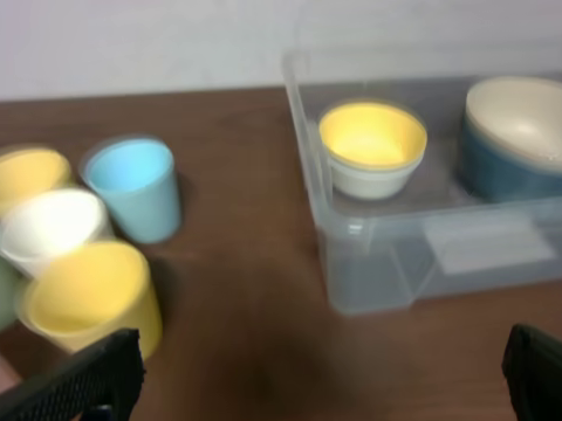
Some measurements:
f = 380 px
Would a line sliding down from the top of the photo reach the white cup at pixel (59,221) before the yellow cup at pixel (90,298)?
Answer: yes
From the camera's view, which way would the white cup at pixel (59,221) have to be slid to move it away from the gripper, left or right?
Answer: left
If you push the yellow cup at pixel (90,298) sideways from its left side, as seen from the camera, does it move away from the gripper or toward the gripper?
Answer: toward the gripper
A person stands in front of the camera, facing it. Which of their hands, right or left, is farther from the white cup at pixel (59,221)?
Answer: left
